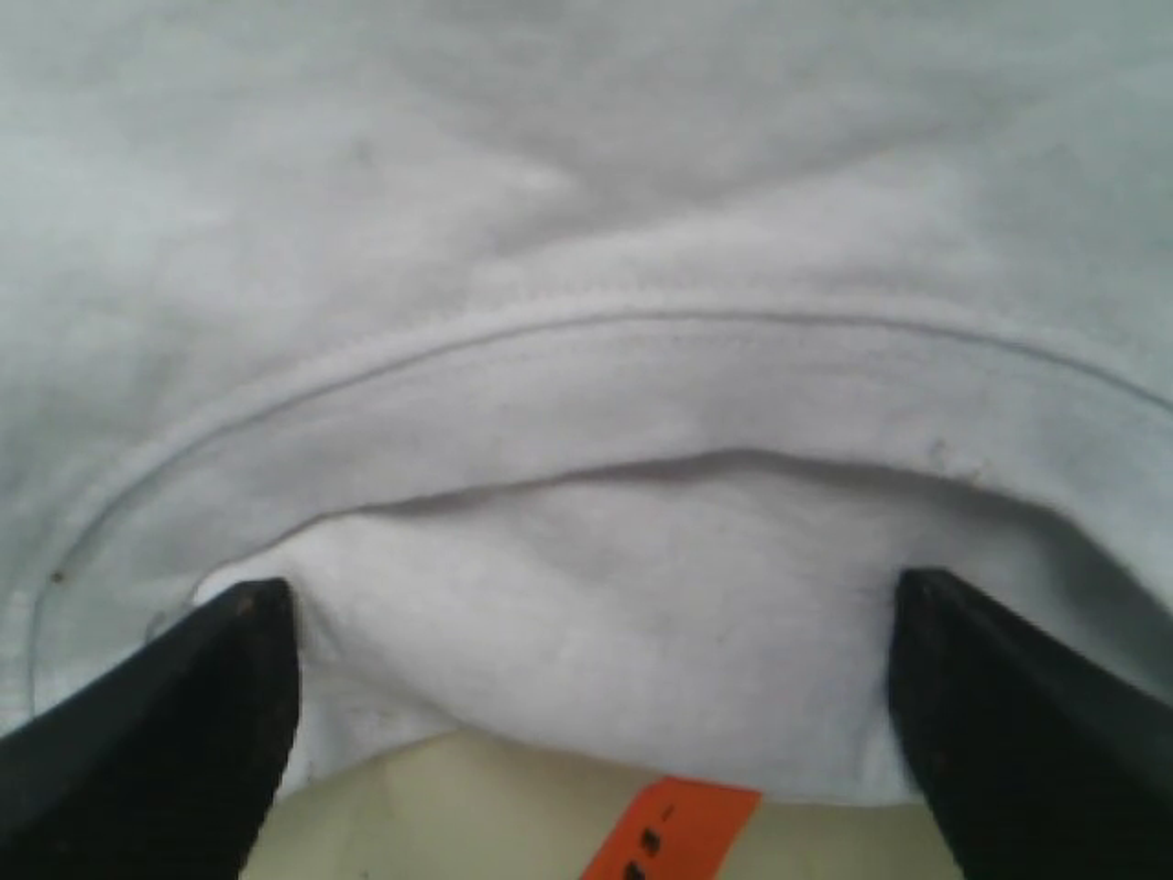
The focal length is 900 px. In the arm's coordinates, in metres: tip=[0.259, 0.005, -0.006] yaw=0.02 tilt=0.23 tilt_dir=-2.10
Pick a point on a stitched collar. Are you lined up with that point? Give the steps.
Stitched collar: pixel (605, 395)
Where the gripper would land: (598, 622)
Error right in the picture ≈ 0.001 m
Error up in the picture ≈ 0.035 m
Picture right, in the arm's axes = (cos(yaw), sin(yaw)) = (cos(0.02), sin(0.02)) = (1.000, 0.020)
Picture up, in the arm's axes = (-sin(yaw), cos(yaw)) = (-0.020, 1.000)
Move = error right * picture right + error up * picture up = 0.001 * (1.000, 0.020) + 0.035 * (-0.020, 1.000) = (0.000, 0.035) m
New position = tip + move = (0.259, 0.005) + (0.000, 0.035) = (0.259, 0.040) m
Length of the move = sqrt(0.000^2 + 0.035^2) = 0.035 m
Lined up (within 0.02 m)? 0.035 >= 0.02, so no
